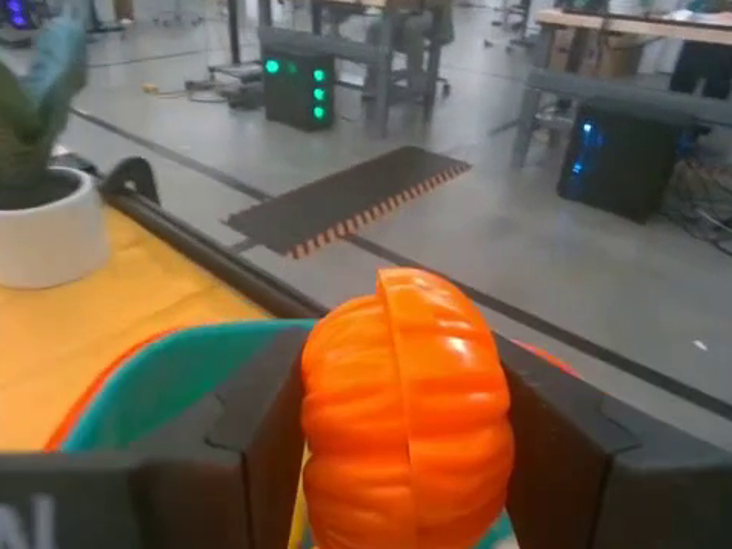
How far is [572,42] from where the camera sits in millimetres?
2778

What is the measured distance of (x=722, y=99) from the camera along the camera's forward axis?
8.329 feet

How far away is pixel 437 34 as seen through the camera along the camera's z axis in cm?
343.4

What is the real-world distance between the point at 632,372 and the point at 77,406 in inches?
66.59

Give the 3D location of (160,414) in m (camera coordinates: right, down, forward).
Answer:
(-0.098, 0.066, 0.234)

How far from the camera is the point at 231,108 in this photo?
3.727 metres

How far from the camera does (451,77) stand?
4723mm

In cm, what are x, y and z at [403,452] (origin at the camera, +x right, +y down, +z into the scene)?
(0.6, 2.7, 7.5)

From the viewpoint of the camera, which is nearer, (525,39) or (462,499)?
(462,499)

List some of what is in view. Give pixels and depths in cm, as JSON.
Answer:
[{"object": "orange toy pumpkin", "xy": [405, 400], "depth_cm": 7.6}]

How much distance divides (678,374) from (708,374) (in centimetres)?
9.5

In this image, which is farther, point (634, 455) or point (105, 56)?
point (105, 56)

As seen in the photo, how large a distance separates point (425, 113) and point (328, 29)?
92.8cm

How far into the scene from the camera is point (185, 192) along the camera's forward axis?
247.6 centimetres

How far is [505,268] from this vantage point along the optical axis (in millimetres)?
2055

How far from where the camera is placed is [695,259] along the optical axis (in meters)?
2.188

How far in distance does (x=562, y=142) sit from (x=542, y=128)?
0.160 meters

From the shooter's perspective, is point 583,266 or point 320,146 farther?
point 320,146
